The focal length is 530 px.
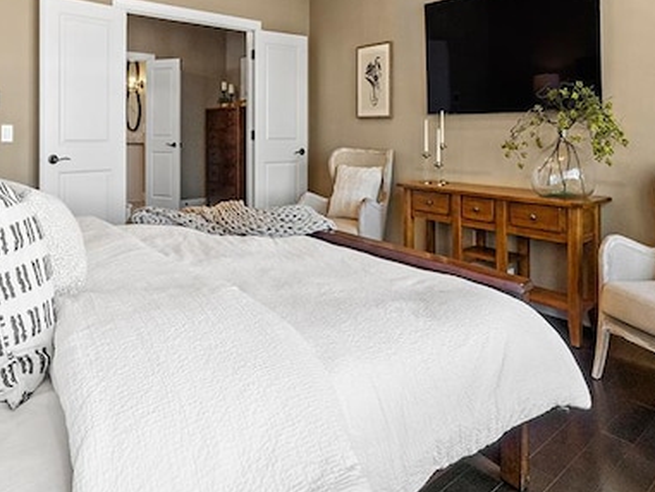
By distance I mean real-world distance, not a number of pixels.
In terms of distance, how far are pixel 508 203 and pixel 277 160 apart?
255cm

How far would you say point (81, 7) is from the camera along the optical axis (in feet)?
12.6

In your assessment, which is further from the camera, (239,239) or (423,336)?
(239,239)

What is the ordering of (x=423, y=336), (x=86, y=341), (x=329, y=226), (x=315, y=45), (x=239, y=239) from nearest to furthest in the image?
(x=86, y=341) → (x=423, y=336) → (x=239, y=239) → (x=329, y=226) → (x=315, y=45)

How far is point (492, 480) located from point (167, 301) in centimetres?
127

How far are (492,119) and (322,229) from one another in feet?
5.69

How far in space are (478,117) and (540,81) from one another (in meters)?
0.57

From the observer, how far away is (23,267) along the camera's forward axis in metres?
1.09

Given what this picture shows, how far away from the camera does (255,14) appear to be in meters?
4.85

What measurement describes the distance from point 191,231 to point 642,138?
2.49 meters

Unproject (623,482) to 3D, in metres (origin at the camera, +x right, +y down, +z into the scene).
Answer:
(1.02, 0.81, 1.79)

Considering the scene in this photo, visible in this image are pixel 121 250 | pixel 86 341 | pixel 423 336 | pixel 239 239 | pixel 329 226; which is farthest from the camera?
pixel 329 226

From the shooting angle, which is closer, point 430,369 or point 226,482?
point 226,482

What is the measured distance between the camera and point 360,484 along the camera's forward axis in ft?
3.03

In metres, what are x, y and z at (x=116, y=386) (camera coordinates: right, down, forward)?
(-0.34, 0.23, 0.94)

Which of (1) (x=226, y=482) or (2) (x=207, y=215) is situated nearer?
(1) (x=226, y=482)

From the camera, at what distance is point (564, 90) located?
2.99m

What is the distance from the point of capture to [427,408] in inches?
47.7

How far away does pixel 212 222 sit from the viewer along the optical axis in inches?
110

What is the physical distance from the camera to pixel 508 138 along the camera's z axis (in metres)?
3.51

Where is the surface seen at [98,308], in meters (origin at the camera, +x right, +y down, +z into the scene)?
(-0.49, 0.13, 1.22)

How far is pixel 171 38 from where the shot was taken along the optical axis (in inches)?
280

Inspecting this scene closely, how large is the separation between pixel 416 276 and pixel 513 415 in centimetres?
50
